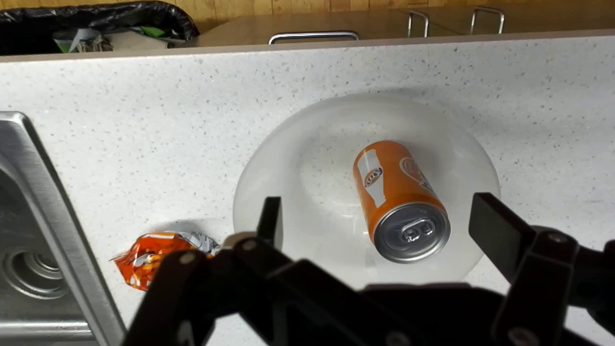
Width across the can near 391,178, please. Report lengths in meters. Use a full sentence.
The breadth of the can near 391,178 is about 0.05 m.
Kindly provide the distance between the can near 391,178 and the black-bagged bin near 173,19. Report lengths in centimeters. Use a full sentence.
The can near 391,178 and the black-bagged bin near 173,19 sit about 57 cm from each other.
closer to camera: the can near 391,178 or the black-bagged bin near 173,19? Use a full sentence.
The can near 391,178 and the black-bagged bin near 173,19 differ in depth, and the closer of them is the can.
